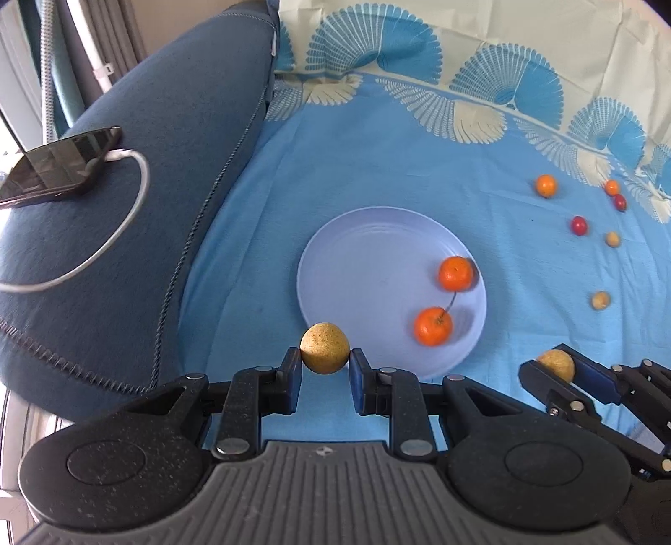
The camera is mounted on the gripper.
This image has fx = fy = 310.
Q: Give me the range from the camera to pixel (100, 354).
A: 18.0 centimeters.
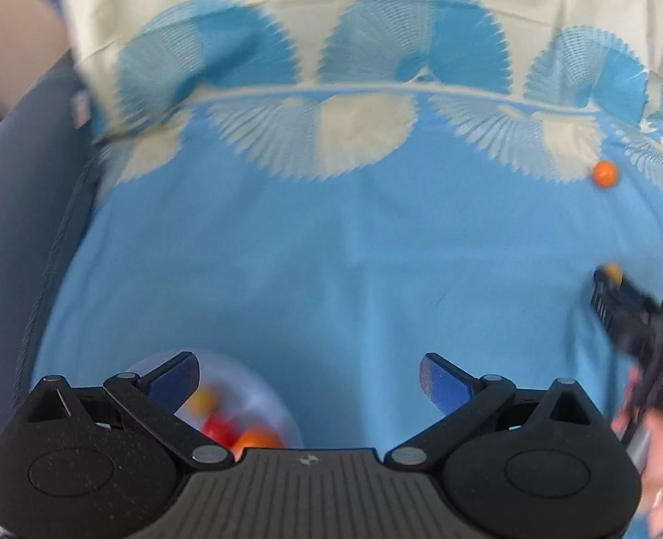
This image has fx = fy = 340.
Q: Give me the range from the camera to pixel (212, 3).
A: 30.5 centimeters.
